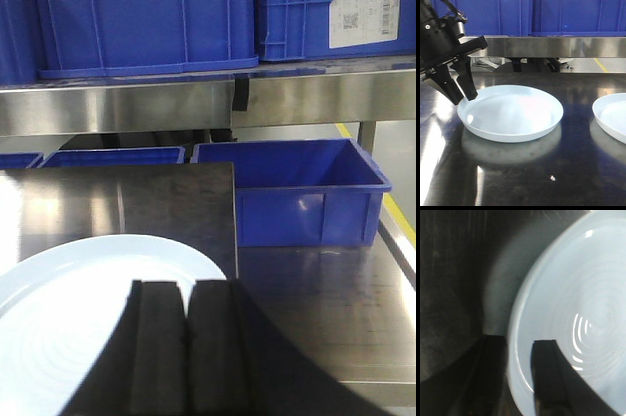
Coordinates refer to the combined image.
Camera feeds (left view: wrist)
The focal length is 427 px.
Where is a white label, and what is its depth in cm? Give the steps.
Pixel: (360, 22)
Edges: (329, 24), (398, 24)
Size in the image = 398 − 329 = 69 px
Actual size ≈ 10.1 cm
Distance from the camera = focal length × actual size ÷ size in the image = 427 × 10.1 ÷ 69 = 62.5 cm
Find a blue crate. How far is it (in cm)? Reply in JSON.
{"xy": [288, 36], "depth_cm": 66.9}
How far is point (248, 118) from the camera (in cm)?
52.7
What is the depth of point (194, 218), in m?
0.430
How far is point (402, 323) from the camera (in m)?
0.889
